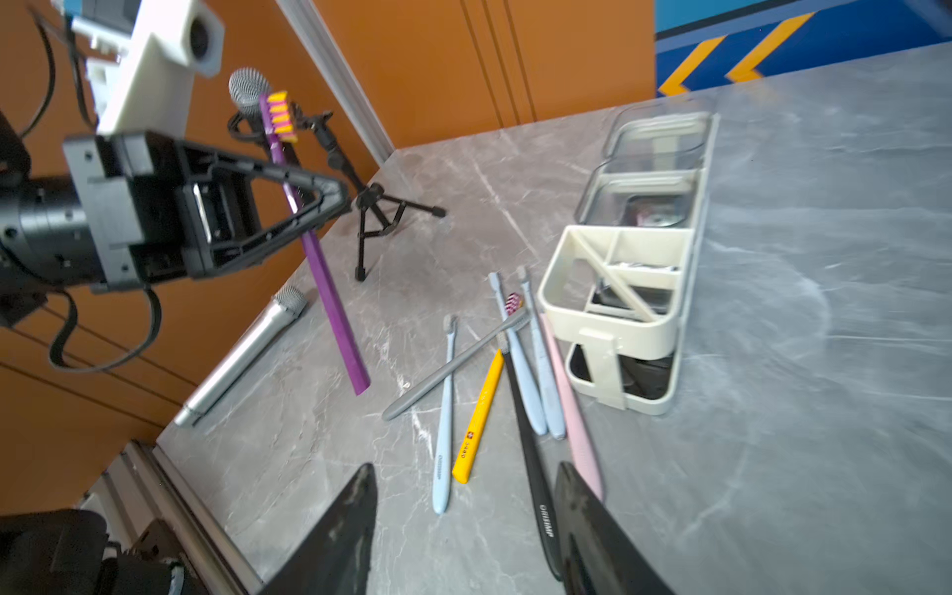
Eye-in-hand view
1. Lateral offset, tool tip to the black brush located at (532, 464)?
5.1 cm right
2. Along the approach axis only, how far from the fingertips to the loose brushes located at (516, 361)?
19.7 cm
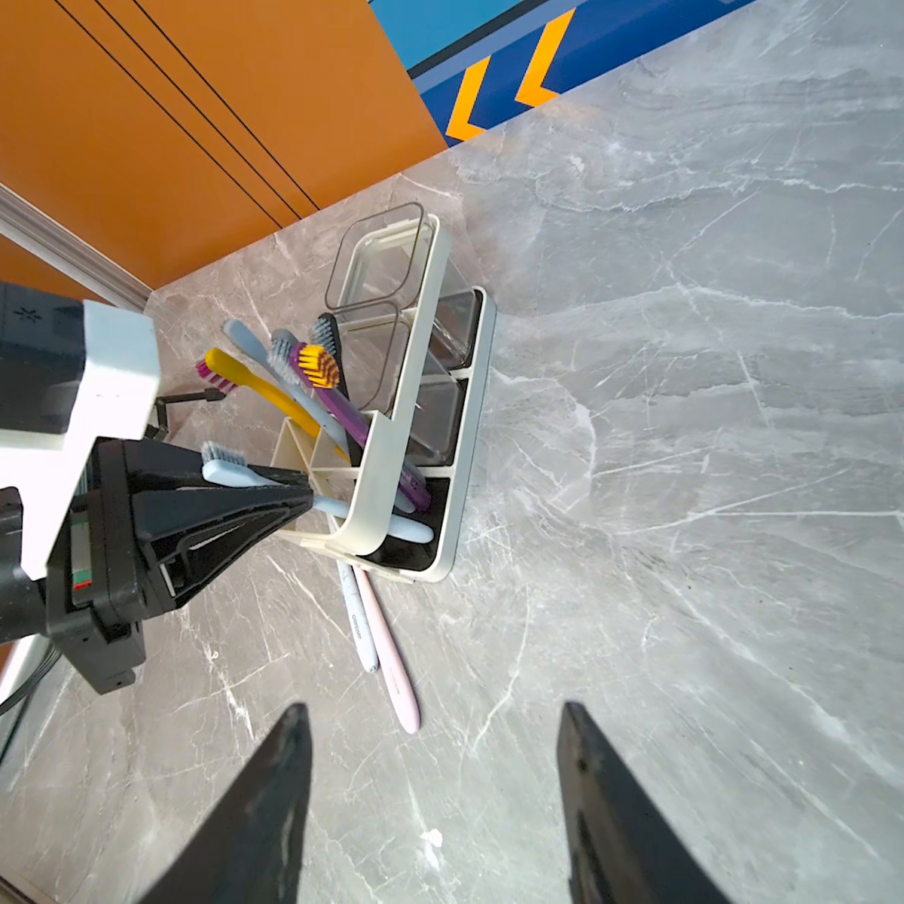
3. Lateral offset, tool tip to the white rectangular toothbrush holder located at (392, 471)?
2.6 cm left
4. Along the approach axis only, how far from the fingertips to the pale-blue plastic toothbrush located at (227, 471)?
13.0 cm
